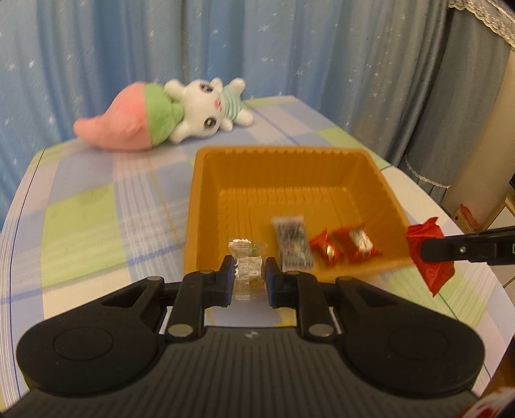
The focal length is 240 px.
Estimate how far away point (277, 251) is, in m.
0.298
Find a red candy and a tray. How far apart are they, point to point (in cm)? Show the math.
Red candy: pixel (322, 243), depth ≈ 29.5 cm
Tray: pixel (240, 186), depth ≈ 37.2 cm
Gap in the image plane ≈ 13.3 cm
Depth gap = 37.2 − 29.5 = 7.7 cm
Straight-line distance = √(gap in the image plane² + depth gap²) = √(13.3² + 7.7²) = 15.4 cm
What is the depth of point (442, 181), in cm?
107.1
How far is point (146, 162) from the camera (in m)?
0.424
